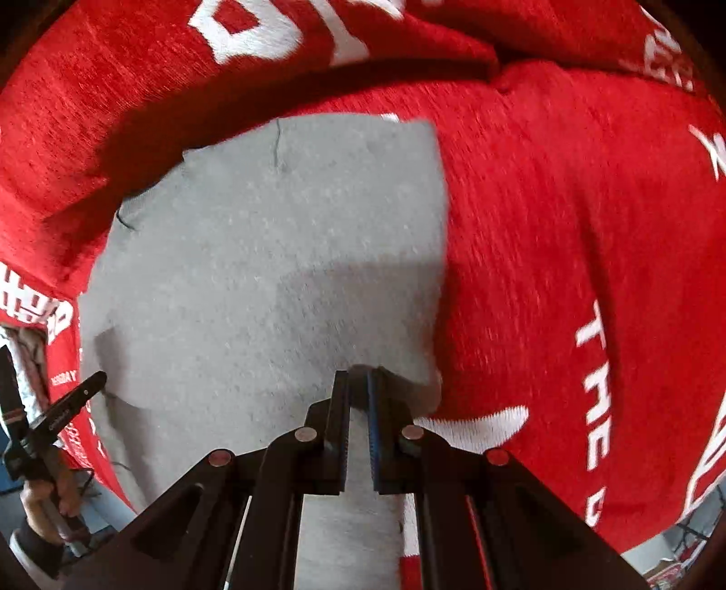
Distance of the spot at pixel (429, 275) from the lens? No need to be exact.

6 inches

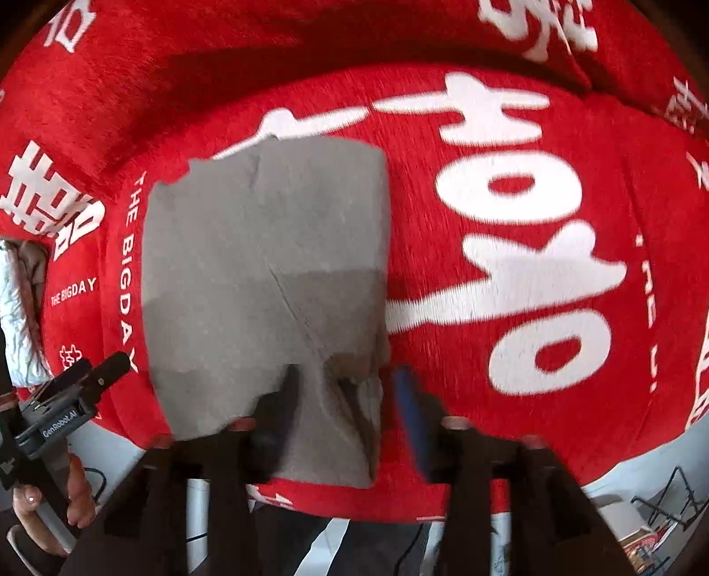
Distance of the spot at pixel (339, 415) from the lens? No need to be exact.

6 inches

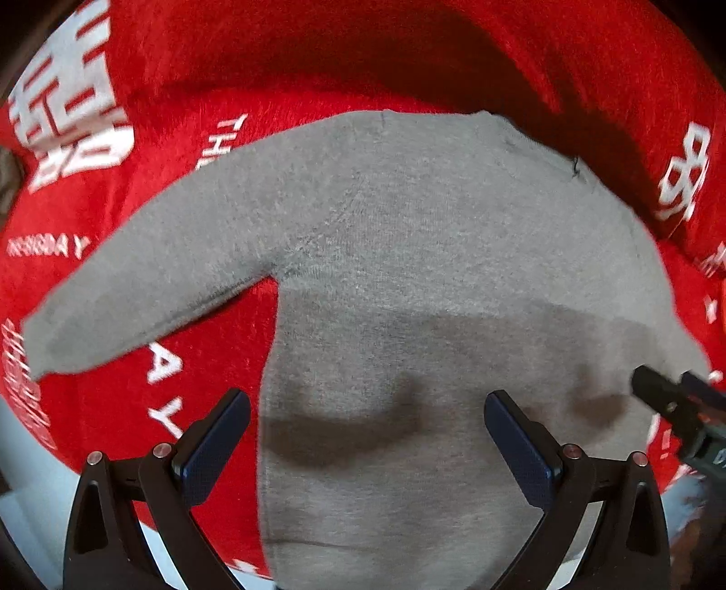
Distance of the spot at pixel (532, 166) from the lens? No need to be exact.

8 inches

